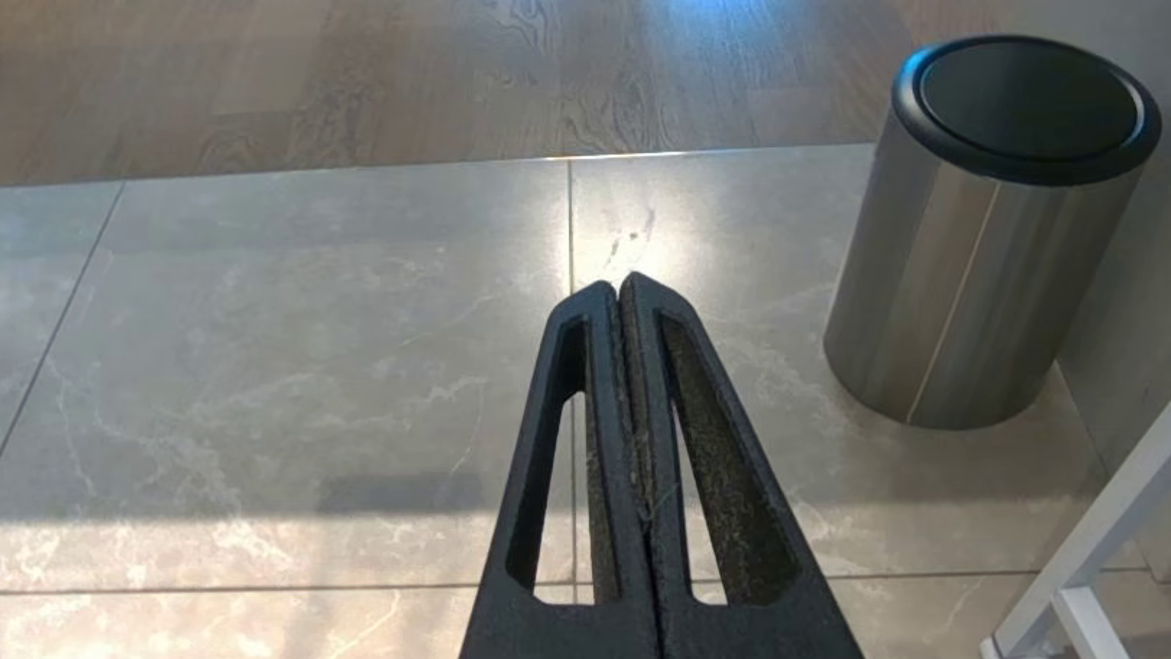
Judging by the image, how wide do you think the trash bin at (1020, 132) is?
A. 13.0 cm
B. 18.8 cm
B.
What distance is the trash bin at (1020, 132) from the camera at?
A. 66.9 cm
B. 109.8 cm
A.
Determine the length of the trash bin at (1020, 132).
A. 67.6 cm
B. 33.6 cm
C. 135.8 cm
B.
